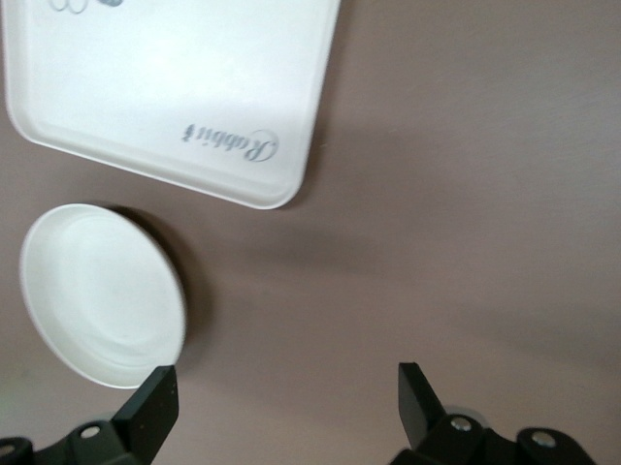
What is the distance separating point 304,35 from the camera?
0.274m

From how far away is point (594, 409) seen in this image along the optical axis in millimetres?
283

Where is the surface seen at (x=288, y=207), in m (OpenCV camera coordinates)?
(-0.020, -0.022, 0.315)

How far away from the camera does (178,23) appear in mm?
299

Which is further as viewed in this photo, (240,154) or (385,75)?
(240,154)

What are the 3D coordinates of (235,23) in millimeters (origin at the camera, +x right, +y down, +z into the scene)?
(-60, -162, 286)

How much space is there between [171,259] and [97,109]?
0.499 ft

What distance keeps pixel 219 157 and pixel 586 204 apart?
27.5 centimetres

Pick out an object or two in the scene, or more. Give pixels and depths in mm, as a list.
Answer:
- tray (175, 87): 313 mm
- plate (102, 295): 398 mm

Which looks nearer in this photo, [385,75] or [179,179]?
[385,75]

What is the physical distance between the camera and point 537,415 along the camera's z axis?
297 millimetres

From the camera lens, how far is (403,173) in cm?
28.2

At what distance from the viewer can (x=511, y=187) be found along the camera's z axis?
26.3 cm

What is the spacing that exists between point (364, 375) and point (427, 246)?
13.2cm

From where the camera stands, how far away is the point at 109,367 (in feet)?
1.328

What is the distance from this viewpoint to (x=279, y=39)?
11.01 inches

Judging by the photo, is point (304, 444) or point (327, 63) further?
point (304, 444)

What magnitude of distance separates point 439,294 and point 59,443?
0.847ft
